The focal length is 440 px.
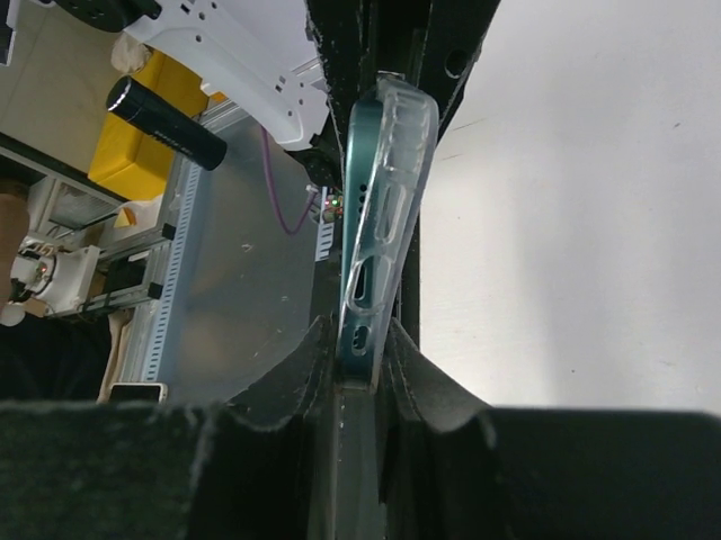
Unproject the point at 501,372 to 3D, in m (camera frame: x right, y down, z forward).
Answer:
(0.136, 0.097, 0.424)

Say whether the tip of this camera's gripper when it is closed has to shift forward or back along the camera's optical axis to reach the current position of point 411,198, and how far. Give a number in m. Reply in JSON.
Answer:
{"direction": "back", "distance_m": 0.057}

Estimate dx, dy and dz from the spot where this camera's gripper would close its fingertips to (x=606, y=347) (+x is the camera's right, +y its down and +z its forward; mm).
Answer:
(216, 47, 233)

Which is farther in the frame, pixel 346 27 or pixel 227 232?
pixel 227 232

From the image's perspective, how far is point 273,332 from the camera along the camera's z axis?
0.62 meters

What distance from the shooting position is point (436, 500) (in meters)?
0.06

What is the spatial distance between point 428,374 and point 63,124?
9.122ft

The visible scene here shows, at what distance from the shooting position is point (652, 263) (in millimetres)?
384

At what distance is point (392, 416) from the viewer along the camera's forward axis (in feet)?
0.26

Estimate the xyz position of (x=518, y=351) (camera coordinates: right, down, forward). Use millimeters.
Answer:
(151, 76, 422)

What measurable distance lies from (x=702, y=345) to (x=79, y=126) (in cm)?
278.1

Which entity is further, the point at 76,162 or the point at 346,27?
the point at 76,162

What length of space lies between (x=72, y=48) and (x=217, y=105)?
197.8 centimetres

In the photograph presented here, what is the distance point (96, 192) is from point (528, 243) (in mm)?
2625

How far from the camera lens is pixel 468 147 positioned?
21.11 inches

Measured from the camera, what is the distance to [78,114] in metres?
2.31

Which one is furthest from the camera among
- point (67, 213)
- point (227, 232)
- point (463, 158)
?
point (67, 213)

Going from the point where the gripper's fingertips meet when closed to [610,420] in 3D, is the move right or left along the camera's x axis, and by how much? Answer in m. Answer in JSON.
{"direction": "right", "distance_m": 0.021}

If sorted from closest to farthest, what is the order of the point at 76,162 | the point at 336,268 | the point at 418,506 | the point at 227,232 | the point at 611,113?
the point at 418,506, the point at 611,113, the point at 336,268, the point at 227,232, the point at 76,162

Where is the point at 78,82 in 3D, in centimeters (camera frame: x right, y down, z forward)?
(-150.7, -101.3, 230.2)

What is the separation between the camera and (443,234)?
51.5cm

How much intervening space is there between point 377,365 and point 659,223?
15.45 inches

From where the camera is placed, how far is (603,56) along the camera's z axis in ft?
1.56

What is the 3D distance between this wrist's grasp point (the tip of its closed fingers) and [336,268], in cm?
44.1

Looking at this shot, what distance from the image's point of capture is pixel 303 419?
66 mm

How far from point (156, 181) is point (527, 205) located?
7.319 feet
